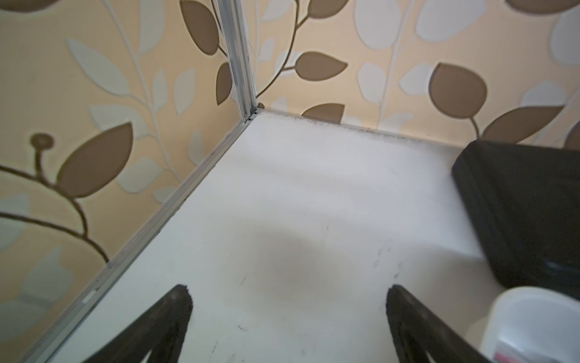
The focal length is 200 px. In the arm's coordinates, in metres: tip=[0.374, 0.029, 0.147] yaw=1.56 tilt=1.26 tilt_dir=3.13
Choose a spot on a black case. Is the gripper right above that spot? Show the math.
Black case: pixel (518, 183)
Spot straight below the gripper: (292, 349)
Offset right in the image ≈ 0.278 m
Offset up in the image ≈ 0.139 m
Image right, in the arm's axes = (cos(yaw), sin(yaw)) = (cos(1.56), sin(1.56)) = (0.011, 1.000)
Image up, in the arm's axes = (-sin(yaw), cos(yaw)) = (-1.000, 0.011)
Move = offset right × image right + offset up × image up = 0.278 × (0.011, 1.000) + 0.139 × (-1.000, 0.011) = (-0.136, 0.280) m
New position = tip + move = (0.374, 0.029) + (-0.136, 0.280) = (0.238, 0.309) m
Length of the move = √((-0.136)² + 0.280²) = 0.311 m
Lined up (within 0.02 m)? 0.311 ≥ 0.02, so no
